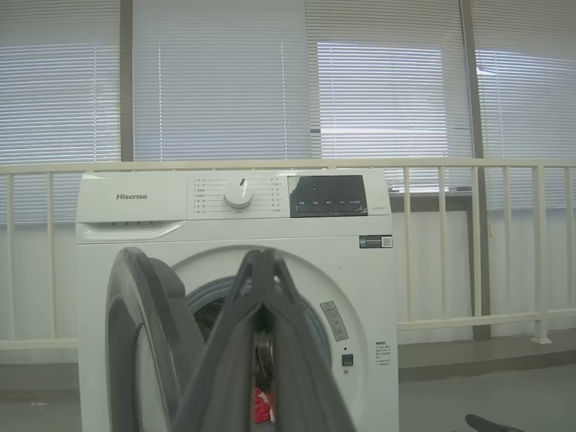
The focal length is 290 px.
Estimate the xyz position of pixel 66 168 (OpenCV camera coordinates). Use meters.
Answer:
(-0.923, -0.199, 1.142)

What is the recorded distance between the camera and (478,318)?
5.329 feet

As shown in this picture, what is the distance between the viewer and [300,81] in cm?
161.6

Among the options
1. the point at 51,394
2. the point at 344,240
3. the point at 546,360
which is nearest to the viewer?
the point at 344,240

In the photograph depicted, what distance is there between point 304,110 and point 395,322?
1305 mm

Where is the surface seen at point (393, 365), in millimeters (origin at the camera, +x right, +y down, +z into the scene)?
(198, 283, 551)

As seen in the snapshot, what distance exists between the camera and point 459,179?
1.680 m

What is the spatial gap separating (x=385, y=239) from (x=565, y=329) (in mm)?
1920

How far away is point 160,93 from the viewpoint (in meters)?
1.482

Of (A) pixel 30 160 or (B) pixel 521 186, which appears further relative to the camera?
(B) pixel 521 186

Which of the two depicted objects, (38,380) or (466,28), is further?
(466,28)

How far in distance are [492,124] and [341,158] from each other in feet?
2.976

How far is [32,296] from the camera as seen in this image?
1.218 metres

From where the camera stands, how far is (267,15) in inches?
63.18

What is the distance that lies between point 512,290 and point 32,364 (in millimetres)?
2613

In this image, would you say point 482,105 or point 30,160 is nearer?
point 30,160

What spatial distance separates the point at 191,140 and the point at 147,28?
64.3cm

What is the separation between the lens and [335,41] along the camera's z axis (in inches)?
65.11

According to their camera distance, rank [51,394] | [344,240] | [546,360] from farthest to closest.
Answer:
[546,360] → [51,394] → [344,240]

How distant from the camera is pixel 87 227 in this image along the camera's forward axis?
0.491 metres

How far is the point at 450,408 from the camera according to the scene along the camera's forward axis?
116.1cm

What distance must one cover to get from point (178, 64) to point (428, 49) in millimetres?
1385

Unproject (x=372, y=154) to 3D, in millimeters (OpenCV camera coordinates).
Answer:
(457, -331, 1656)
